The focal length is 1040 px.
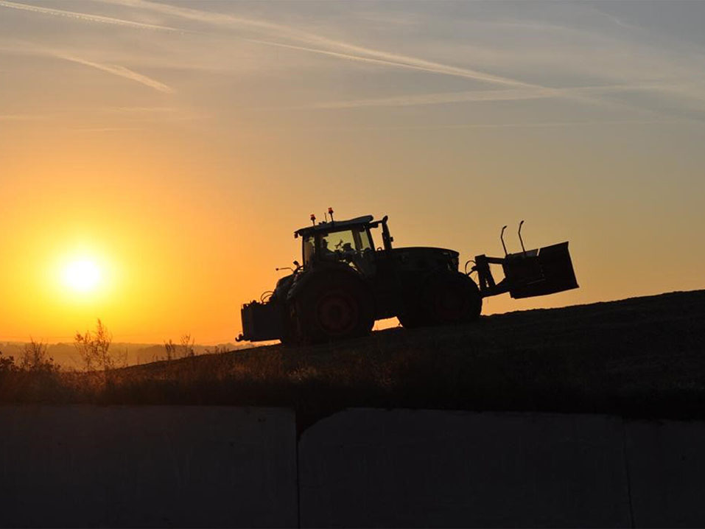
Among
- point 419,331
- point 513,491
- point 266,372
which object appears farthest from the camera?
point 419,331

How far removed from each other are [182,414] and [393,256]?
13285 millimetres

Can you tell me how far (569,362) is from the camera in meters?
17.1

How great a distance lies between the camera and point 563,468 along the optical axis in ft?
29.8

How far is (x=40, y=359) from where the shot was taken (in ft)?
50.5

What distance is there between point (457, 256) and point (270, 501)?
601 inches

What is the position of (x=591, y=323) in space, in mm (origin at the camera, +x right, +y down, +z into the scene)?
(5205, 1278, 22628)

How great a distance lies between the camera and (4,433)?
1096 centimetres

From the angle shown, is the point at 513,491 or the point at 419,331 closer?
the point at 513,491

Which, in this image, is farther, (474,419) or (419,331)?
(419,331)

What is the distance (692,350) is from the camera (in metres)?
18.3

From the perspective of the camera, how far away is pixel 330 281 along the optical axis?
22.1 meters

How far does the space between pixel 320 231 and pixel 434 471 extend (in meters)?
13.9

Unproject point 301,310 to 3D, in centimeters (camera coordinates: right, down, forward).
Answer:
(-108, 98, 2211)

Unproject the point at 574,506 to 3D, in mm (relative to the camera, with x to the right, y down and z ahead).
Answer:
(1921, 2090, 8962)

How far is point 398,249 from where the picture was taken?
23.8 m

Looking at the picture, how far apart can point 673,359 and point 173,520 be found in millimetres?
10274

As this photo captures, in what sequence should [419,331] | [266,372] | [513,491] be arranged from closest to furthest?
[513,491] < [266,372] < [419,331]

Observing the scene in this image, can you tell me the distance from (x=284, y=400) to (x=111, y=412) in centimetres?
176

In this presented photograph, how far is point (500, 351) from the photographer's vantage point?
18.5 m

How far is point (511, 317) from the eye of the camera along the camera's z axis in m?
25.5

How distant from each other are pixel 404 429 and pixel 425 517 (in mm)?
816

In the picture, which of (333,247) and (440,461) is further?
(333,247)
